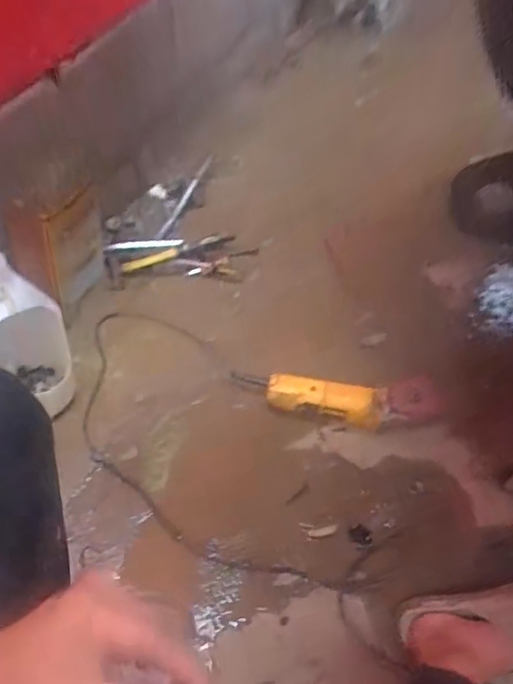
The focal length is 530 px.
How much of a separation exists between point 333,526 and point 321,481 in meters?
0.08

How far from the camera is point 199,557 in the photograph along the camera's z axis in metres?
0.78

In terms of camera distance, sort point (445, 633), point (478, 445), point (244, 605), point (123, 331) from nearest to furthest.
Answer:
point (445, 633) < point (244, 605) < point (478, 445) < point (123, 331)

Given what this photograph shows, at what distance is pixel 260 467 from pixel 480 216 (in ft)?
2.40

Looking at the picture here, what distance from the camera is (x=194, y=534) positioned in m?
0.81

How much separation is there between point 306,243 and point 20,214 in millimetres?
626

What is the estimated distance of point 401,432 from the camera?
3.235ft

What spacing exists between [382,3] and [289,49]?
1.180 ft

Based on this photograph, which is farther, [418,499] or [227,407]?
[227,407]

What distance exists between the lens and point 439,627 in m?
0.67

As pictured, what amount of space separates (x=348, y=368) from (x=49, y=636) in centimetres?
97.5

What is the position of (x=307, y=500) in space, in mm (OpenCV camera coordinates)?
(88, 267, 863)

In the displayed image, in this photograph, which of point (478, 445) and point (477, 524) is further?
point (478, 445)

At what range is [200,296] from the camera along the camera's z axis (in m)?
1.18

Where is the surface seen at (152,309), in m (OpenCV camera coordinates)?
(-0.226, -0.060, 1.175)

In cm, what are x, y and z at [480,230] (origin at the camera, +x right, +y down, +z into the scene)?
(46.4, -20.9, 126.3)

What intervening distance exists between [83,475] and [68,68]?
31.07 inches

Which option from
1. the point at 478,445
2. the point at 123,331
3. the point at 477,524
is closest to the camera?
the point at 477,524

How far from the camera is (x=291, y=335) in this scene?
1.13 meters

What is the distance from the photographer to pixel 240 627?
710mm

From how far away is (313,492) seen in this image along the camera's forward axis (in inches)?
34.40

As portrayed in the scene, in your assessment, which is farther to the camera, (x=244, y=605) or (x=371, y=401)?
(x=371, y=401)

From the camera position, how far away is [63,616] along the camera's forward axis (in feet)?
0.73
